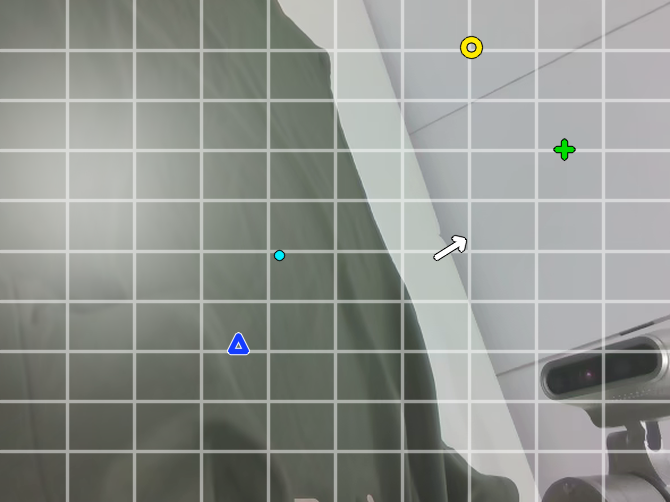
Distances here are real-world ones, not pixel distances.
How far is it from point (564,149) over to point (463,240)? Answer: 7.1 inches.
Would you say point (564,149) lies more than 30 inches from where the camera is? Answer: Yep.
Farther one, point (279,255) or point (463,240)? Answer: Point (463,240).
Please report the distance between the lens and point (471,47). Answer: 40.3 inches.
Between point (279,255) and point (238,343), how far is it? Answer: 3.9 inches.
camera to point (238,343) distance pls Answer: 14.2 inches.
